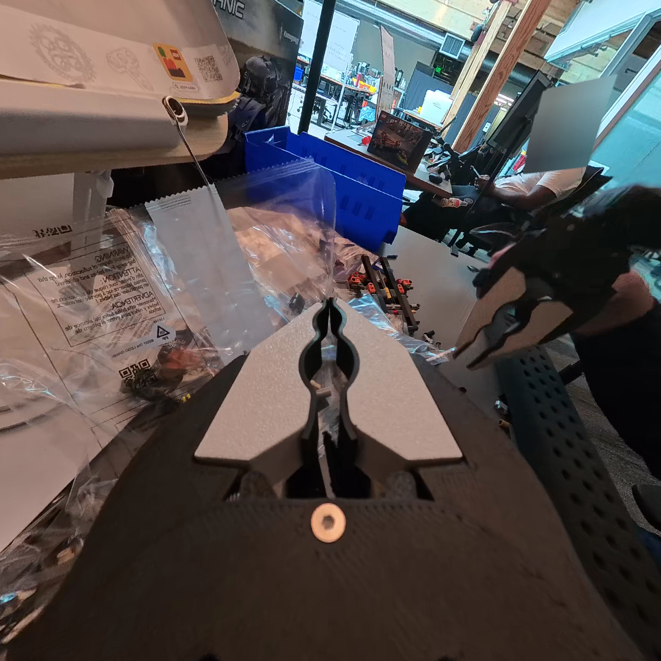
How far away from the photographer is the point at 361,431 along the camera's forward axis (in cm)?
6.9

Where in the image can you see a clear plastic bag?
(286, 229)

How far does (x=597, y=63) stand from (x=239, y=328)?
21.536 ft

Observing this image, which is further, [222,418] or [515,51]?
[515,51]

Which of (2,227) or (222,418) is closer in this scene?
(222,418)

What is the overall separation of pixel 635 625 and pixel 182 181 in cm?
62.3

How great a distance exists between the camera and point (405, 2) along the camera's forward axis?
4800 mm

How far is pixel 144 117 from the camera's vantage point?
0.13 meters

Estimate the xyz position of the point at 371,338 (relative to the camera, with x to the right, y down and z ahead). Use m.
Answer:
(0.015, 0.003, 0.102)

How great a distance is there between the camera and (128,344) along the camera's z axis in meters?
0.22

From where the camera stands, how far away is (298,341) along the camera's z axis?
0.332 ft

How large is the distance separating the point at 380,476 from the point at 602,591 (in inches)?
10.04

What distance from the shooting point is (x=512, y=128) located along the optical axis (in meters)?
1.39

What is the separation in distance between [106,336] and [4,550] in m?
0.13

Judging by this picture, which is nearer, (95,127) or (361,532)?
(361,532)

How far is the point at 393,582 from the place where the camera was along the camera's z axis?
4.2cm

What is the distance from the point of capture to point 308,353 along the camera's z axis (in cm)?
9.9

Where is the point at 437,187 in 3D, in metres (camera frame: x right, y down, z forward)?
(0.567, -0.757, 1.467)
